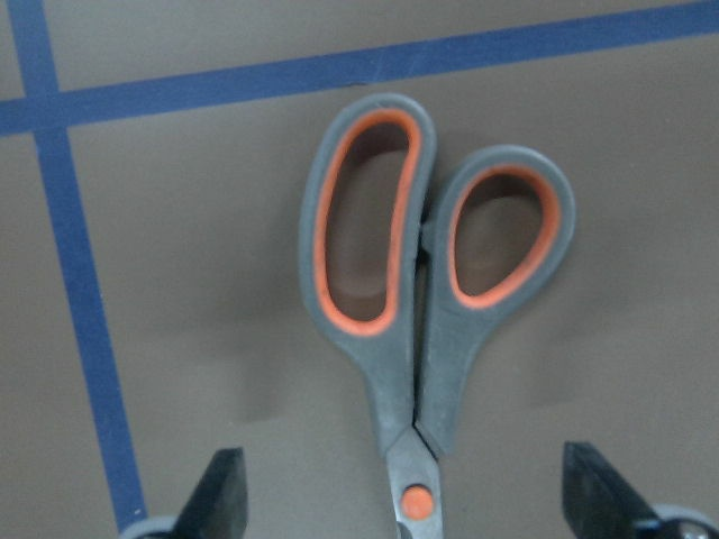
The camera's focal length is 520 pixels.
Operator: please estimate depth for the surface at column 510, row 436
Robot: I'd estimate 16.7 cm.
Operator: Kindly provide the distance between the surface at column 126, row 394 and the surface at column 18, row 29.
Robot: The distance is about 11.2 cm.
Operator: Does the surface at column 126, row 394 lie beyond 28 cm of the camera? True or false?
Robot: False
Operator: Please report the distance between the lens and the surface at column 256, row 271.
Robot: Roughly 15.9 cm from the viewpoint.
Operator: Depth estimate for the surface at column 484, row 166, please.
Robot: It's about 14.9 cm away.
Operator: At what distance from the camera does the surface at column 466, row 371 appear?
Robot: I'd say 15.4 cm.
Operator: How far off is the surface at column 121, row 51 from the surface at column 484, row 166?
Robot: Close to 11.0 cm.
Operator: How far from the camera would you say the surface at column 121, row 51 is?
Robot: It's roughly 15.1 cm from the lens.
